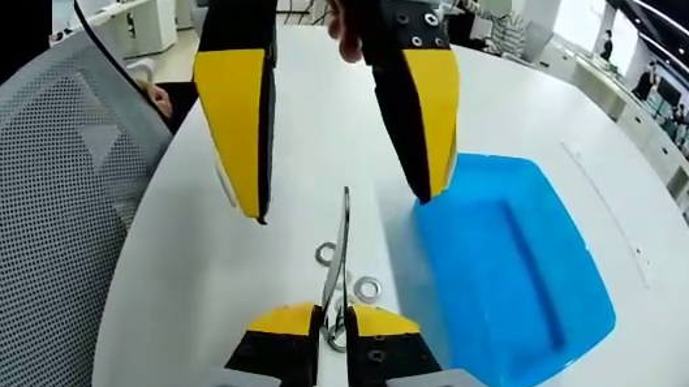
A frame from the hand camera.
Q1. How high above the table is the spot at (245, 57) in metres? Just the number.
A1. 0.140

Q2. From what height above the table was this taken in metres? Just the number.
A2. 0.166

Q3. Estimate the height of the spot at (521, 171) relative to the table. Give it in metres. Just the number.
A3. 0.043

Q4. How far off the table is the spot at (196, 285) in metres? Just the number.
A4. 0.000

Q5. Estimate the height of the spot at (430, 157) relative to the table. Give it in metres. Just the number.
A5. 0.118

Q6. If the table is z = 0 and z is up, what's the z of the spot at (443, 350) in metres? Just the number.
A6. 0.000

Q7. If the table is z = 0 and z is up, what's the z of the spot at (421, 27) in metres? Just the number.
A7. 0.150

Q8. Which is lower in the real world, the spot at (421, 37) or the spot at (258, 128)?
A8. spot at (258, 128)

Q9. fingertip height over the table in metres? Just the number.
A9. 0.035

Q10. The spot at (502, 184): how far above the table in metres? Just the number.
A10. 0.026

